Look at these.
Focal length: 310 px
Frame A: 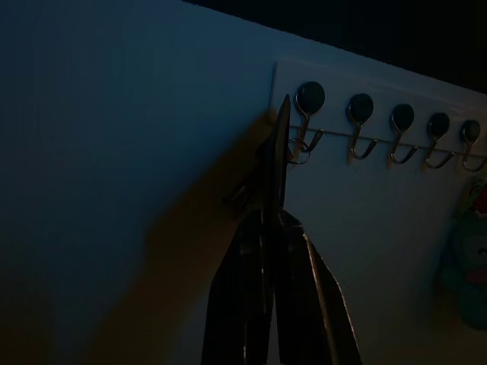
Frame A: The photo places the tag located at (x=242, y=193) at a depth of 7.4 inches.
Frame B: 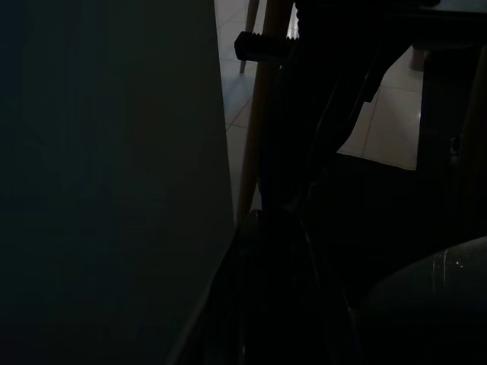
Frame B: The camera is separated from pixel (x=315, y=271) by 2.8 inches.
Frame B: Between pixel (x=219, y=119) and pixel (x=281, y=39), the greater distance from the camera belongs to pixel (x=219, y=119).
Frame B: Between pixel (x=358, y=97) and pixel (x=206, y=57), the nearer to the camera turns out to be pixel (x=358, y=97).
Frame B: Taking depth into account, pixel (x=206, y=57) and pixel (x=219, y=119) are 5.2 inches apart.
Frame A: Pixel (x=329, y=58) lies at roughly 7.9 inches from the camera.
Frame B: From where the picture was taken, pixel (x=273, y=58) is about 6.1 inches away.
